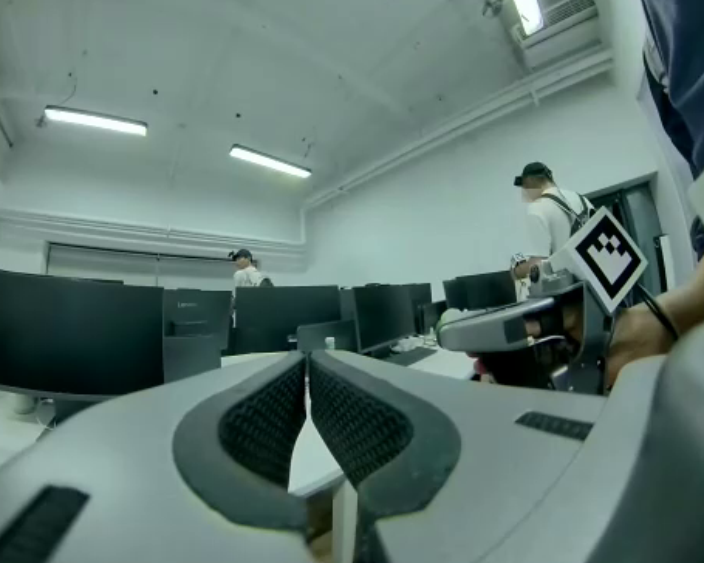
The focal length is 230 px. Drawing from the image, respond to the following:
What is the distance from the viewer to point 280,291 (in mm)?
1283

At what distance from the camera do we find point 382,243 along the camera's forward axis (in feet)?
11.179

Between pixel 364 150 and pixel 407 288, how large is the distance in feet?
9.639

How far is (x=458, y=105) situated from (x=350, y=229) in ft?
7.904

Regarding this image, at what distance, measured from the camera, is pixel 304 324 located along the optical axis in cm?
130.3

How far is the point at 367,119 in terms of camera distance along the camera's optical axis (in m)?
2.788

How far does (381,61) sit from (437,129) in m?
1.095

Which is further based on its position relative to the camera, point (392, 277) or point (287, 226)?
point (287, 226)

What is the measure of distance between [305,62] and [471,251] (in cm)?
278.3

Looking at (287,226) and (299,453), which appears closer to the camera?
(299,453)

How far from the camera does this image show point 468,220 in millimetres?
2662

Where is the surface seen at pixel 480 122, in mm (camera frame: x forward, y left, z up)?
(2261, -1597, 1750)

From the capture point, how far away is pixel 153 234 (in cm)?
250.2

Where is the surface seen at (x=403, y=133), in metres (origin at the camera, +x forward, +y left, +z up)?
(3.055, -0.842, 2.136)

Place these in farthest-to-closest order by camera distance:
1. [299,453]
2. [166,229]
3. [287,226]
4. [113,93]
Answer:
1. [287,226]
2. [166,229]
3. [113,93]
4. [299,453]

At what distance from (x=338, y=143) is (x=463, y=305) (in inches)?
112.16

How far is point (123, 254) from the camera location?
243.9 cm

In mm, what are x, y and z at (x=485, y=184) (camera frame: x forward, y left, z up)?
(2500, -1605, 1060)

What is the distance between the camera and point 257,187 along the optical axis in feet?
12.419

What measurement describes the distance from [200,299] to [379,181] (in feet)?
10.429

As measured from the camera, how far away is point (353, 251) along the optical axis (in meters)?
3.750

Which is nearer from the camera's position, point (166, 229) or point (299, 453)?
point (299, 453)

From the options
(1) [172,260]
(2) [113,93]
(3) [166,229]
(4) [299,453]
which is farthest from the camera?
(1) [172,260]
